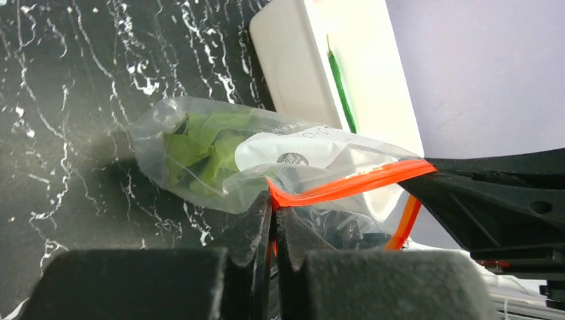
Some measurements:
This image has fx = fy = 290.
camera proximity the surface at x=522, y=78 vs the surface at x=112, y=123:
The surface at x=112, y=123.
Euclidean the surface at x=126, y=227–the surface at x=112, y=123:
4.7 in.
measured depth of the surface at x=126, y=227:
12.9 in.
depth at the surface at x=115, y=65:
13.4 in.
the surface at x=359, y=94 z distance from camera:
27.2 in.
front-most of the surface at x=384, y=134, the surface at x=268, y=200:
The surface at x=268, y=200.
